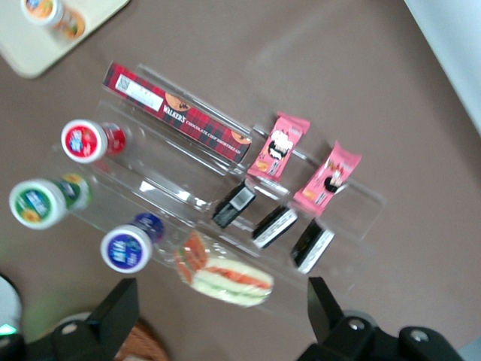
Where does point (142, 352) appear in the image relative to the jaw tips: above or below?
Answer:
below
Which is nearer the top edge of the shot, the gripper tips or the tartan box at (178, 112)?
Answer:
the tartan box at (178, 112)
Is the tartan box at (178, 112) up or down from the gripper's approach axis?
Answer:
up
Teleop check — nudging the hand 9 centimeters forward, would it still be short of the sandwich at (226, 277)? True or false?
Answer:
true
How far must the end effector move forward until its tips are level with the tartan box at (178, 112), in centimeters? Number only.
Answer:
29.7
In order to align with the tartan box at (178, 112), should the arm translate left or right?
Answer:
left
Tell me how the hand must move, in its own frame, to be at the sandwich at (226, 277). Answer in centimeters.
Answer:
1.2 to the left, 8.9 down and 18.7 forward
